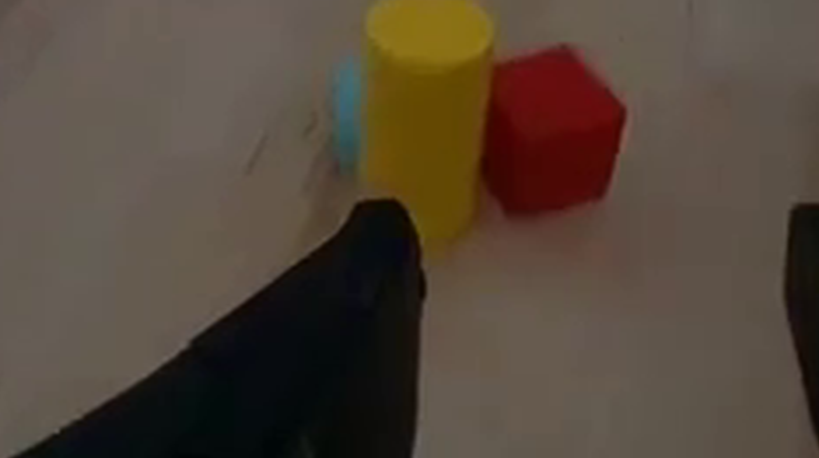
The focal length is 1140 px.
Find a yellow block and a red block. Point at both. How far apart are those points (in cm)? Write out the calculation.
Yellow block: pixel (432, 103), depth ≈ 24.7 cm
Red block: pixel (554, 127), depth ≈ 27.3 cm
Gap across the image ≈ 2.8 cm
Depth gap = 27.3 − 24.7 = 2.6 cm
Straight-line distance = √(gap across the image² + depth gap²) = √(2.8² + 2.6²) = 3.8 cm
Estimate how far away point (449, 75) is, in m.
0.243
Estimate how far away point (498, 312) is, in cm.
26.5
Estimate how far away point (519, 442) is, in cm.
24.1
